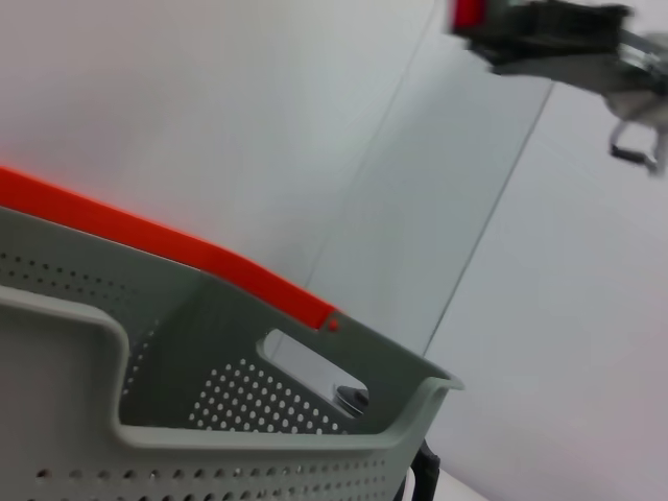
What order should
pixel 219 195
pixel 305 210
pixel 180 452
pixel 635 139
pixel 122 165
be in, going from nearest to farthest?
pixel 180 452 → pixel 122 165 → pixel 219 195 → pixel 305 210 → pixel 635 139

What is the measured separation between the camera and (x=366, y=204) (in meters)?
0.705

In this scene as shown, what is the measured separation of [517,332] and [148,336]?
0.585m

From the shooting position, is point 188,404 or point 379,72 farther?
point 379,72

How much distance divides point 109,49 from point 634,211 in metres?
0.712

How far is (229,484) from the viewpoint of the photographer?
249 mm

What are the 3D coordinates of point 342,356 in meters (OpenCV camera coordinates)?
(0.012, 0.075, 0.466)

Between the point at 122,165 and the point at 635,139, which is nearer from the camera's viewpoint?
the point at 122,165

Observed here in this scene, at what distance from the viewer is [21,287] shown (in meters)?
0.425

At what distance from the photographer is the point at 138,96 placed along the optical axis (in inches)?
17.64

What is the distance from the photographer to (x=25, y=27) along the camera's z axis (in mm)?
379

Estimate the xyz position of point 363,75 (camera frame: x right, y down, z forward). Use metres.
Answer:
(0.035, -0.172, 0.614)

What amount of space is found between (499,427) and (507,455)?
0.128 feet

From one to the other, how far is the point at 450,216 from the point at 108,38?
0.552m

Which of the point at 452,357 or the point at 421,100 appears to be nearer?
the point at 421,100

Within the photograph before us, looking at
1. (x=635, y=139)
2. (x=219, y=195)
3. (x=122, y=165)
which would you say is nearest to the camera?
(x=122, y=165)

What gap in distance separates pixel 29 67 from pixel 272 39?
0.642ft

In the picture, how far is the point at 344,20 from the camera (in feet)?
1.858

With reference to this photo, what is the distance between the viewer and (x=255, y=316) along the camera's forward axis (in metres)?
0.512

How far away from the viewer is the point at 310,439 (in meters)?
0.276

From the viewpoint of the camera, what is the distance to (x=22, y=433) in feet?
0.580

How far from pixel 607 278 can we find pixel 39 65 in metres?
0.745

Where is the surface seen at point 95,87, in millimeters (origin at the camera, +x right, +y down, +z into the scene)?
(-153, -110, 423)
